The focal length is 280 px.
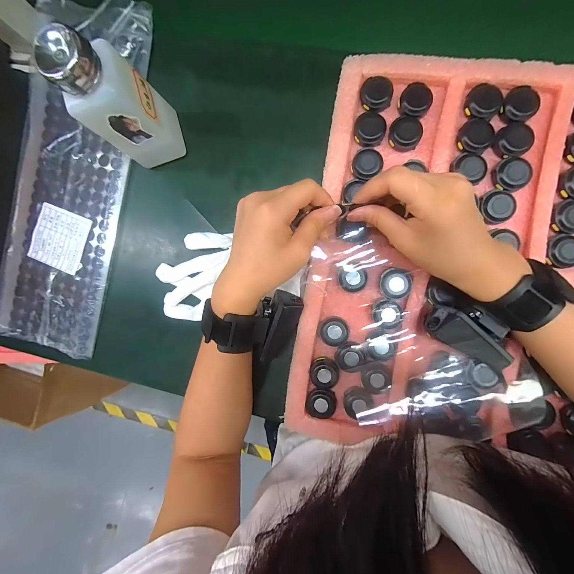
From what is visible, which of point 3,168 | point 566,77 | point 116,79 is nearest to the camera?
point 116,79

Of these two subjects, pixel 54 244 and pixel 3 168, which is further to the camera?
pixel 3 168

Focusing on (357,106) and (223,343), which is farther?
(357,106)

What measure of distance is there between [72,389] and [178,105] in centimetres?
73.9

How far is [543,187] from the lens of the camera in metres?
0.25

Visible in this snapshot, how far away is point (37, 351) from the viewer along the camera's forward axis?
34.6cm

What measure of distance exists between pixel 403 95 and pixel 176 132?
9.17 inches

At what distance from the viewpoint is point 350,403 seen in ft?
0.90

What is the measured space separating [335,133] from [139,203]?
0.23 m

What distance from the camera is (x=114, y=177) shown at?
325 mm

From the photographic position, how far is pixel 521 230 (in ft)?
0.86

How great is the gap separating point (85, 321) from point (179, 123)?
252 mm

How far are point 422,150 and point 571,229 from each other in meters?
0.15

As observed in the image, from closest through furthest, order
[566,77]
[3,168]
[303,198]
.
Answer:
[303,198], [566,77], [3,168]

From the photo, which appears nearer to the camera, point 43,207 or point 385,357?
point 385,357

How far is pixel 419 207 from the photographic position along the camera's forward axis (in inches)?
7.01

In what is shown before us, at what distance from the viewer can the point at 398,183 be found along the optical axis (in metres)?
0.18

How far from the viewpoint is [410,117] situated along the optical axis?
10.34 inches

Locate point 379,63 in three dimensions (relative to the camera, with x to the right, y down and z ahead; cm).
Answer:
(8.9, -21.3, 26.6)

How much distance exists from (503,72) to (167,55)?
343mm

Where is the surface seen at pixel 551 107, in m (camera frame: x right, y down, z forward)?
(0.240, -0.162, 0.252)

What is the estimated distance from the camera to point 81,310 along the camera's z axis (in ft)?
1.08

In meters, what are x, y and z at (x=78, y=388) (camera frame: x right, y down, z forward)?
(-0.539, 0.262, 0.723)
